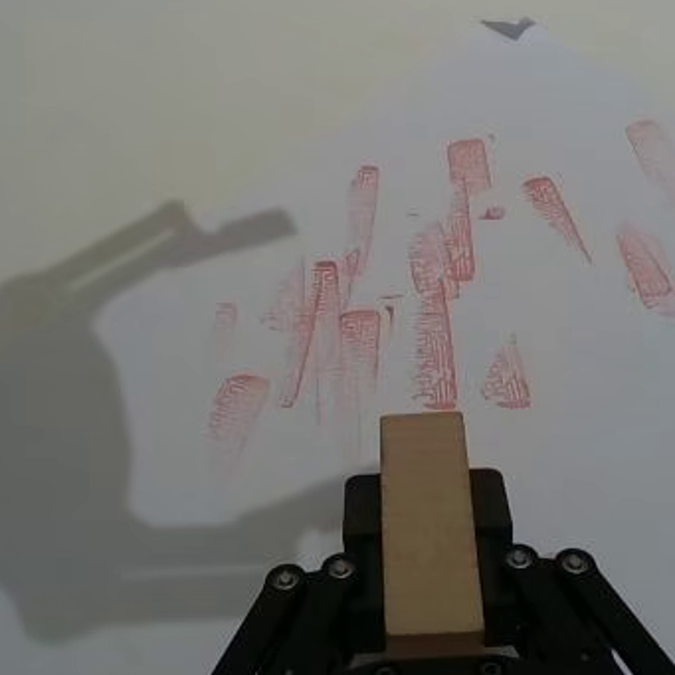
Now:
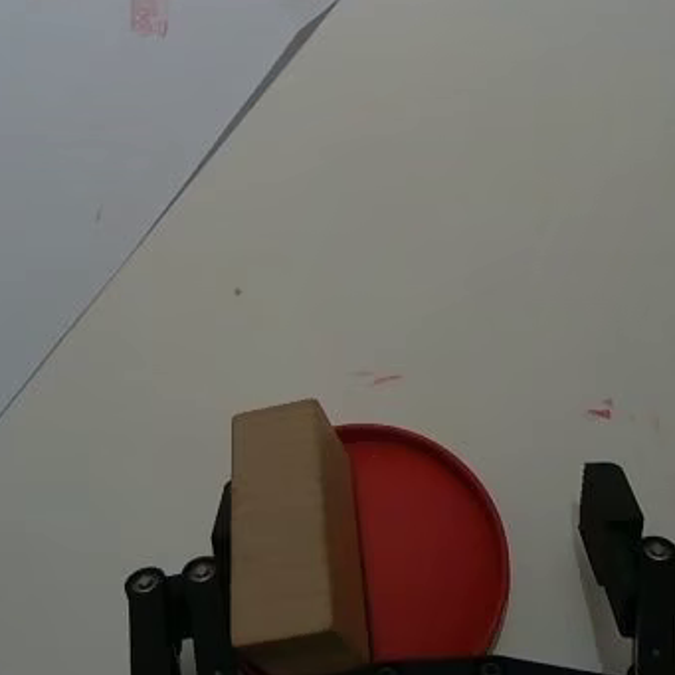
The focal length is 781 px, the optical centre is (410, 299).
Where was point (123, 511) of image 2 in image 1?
out of view
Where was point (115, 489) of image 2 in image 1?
out of view
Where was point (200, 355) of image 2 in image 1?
out of view
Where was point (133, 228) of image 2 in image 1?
out of view
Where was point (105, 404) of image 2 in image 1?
out of view
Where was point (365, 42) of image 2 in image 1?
out of view
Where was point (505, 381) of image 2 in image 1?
out of view
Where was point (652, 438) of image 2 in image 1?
out of view
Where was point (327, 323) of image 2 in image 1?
out of view
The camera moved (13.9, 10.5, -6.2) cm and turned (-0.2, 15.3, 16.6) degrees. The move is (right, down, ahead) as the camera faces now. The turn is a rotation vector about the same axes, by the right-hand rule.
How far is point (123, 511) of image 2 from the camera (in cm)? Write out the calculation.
Match in image 1: out of view, so can't triangulate
Depth by eye ≈ 18.4 cm
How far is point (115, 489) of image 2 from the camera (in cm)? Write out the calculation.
Match in image 1: out of view, so can't triangulate
Depth by eye ≈ 18.6 cm
